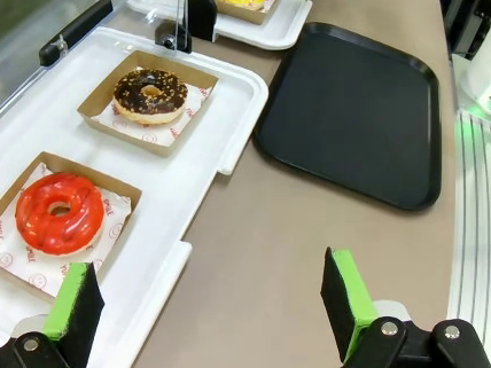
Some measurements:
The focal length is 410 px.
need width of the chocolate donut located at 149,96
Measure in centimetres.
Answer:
9.1cm
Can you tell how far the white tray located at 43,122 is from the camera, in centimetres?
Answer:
52.3cm
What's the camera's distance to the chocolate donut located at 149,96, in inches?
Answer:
20.3in
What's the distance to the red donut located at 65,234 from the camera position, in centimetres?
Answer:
38.7cm
